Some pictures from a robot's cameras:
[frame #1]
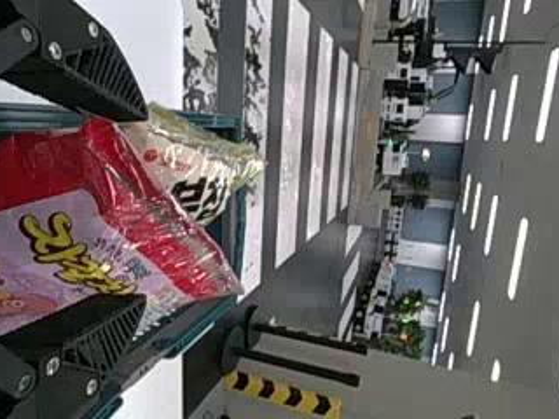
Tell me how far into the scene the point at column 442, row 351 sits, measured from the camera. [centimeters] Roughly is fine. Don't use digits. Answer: one thousand one hundred thirty-nine centimetres
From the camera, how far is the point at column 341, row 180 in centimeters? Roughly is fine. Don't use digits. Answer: five hundred sixty-nine centimetres
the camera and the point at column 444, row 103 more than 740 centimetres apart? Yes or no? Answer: yes
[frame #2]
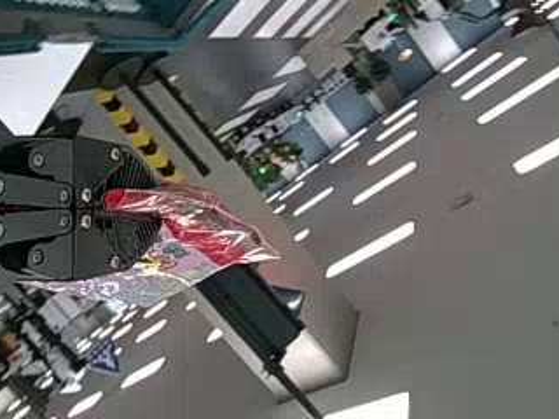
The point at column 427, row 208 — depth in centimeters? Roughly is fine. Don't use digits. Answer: four hundred forty-four centimetres
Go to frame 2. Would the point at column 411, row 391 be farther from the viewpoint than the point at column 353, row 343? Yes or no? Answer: no
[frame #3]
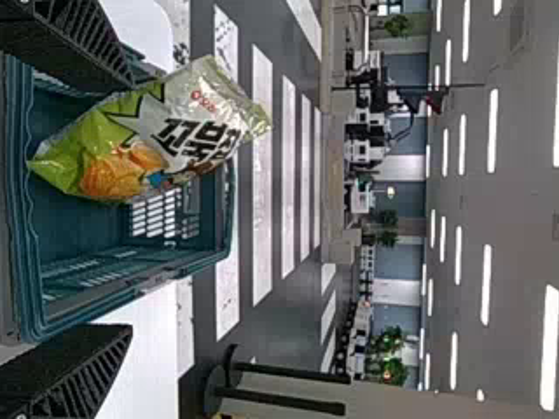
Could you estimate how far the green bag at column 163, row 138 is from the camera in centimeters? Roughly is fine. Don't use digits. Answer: thirty-seven centimetres
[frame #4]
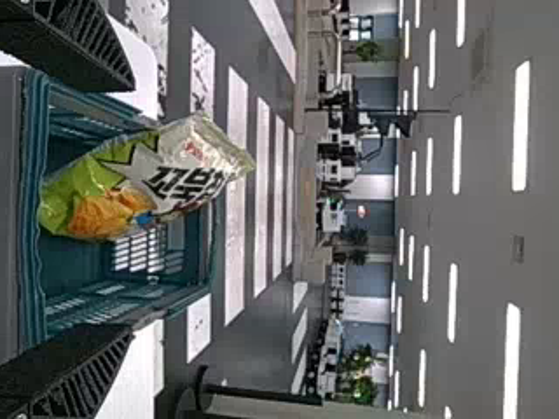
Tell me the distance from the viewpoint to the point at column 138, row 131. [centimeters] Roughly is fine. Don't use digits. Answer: thirty-seven centimetres
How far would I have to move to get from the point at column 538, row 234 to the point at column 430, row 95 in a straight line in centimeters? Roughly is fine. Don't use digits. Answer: five hundred ninety-four centimetres
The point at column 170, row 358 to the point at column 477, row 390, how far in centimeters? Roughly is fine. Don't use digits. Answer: four hundred twenty-four centimetres
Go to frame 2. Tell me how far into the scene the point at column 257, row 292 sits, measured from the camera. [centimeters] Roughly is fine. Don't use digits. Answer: one hundred ninety-four centimetres
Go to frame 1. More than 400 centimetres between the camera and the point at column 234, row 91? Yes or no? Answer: no
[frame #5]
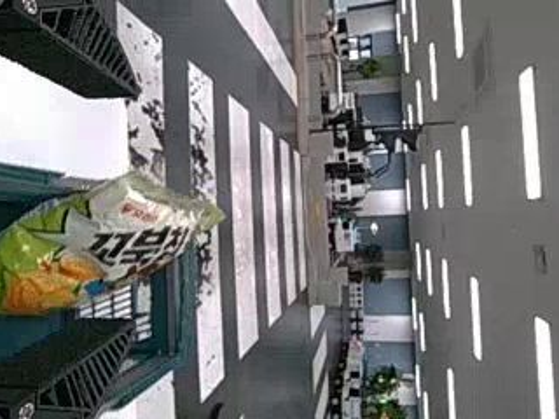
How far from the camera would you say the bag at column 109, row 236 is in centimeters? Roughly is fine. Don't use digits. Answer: thirty-two centimetres
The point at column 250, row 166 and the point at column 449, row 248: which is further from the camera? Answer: the point at column 449, row 248
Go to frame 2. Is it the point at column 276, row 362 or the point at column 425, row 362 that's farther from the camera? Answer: the point at column 425, row 362
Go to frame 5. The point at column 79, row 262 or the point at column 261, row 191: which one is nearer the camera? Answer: the point at column 79, row 262
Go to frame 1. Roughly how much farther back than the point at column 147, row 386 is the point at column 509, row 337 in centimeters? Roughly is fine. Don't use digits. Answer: five hundred eleven centimetres
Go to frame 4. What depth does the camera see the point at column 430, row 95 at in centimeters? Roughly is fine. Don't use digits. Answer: eight hundred forty-seven centimetres
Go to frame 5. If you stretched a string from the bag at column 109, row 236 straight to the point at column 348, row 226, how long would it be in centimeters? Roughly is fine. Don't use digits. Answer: nine hundred thirty-four centimetres
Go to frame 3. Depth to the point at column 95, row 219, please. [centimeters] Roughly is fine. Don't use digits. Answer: forty-seven centimetres
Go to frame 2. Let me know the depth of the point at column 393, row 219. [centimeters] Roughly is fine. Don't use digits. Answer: four hundred eighty-eight centimetres
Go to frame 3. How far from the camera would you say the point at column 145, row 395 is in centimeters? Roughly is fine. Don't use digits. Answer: fifty-eight centimetres
